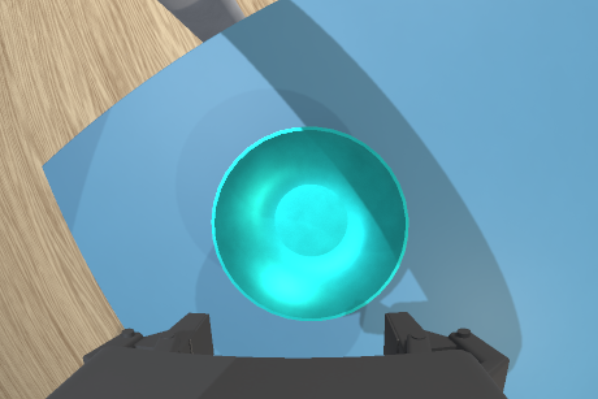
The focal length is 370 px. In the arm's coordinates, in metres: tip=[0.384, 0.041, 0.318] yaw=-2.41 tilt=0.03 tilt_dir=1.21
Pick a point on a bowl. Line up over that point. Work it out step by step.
Bowl: pixel (310, 224)
Going straight down, the gripper lands at: (316, 228)
Offset right in the picture ~ -0.007 m
Offset up in the picture ~ 0.005 m
Picture right, in the arm's axes = (cos(yaw), sin(yaw)) = (cos(-2.41), sin(-2.41)) = (-0.744, -0.668)
Picture up, in the arm's axes = (-sin(yaw), cos(yaw)) = (0.668, -0.744)
Move = offset right * picture right + offset up * picture up = -0.007 * (-0.744, -0.668) + 0.005 * (0.668, -0.744) = (0.009, 0.001) m
Target = tip + move = (0.384, 0.041) + (0.009, 0.001) = (0.393, 0.042) m
Length of the move = sqrt(0.009**2 + 0.001**2) = 0.009 m
Lined up already (within 0.02 m)? 0.009 < 0.02, so yes
